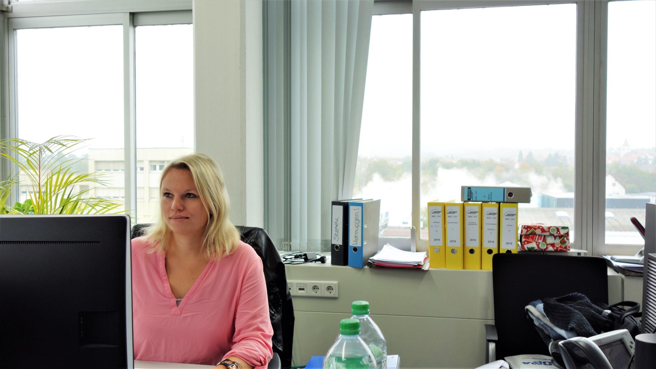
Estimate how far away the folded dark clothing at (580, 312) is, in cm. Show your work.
Edges: (542, 299), (610, 328)
Physical size ≈ 27.2 cm
Size in pixels = √((610 - 542)² + (328 - 299)²) = 74 px
Focal length ≈ 420 px
Depth = focal length · physical size / size in pixels = 420 · 27.2 / 74 = 154.4 cm
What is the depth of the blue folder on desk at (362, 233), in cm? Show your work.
Edges: (363, 200), (362, 267)
Physical size ≈ 32.6 cm
Size in pixels = √((363 - 362)² + (267 - 200)²) = 67 px
Depth = focal length · physical size / size in pixels = 420 · 32.6 / 67 = 204.4 cm
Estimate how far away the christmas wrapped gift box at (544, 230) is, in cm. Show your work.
Edges: (520, 229), (569, 230)
Physical size ≈ 23.0 cm
Size in pixels = √((569 - 520)² + (230 - 229)²) = 49 px
Depth = focal length · physical size / size in pixels = 420 · 23.0 / 49 = 197.1 cm
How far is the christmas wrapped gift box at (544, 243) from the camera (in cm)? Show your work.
Edges: (519, 242), (569, 243)
Physical size ≈ 23.6 cm
Size in pixels = √((569 - 519)² + (243 - 242)²) = 50 px
Depth = focal length · physical size / size in pixels = 420 · 23.6 / 50 = 198.2 cm
